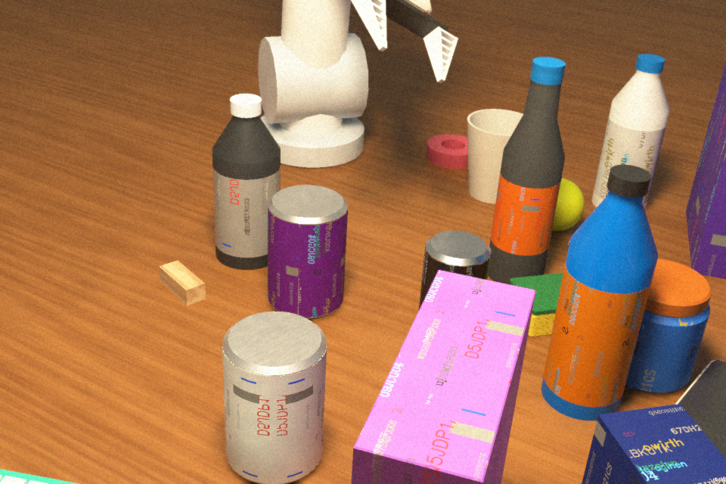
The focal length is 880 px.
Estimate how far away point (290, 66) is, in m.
1.069
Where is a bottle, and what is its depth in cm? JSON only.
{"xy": [529, 180], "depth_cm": 84.0}
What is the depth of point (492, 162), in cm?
103.1
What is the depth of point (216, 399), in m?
0.727
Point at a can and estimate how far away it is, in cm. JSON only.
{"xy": [274, 396], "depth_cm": 60.1}
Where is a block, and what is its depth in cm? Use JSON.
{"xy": [182, 283], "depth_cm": 84.4}
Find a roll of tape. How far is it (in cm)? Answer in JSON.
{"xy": [448, 151], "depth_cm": 114.6}
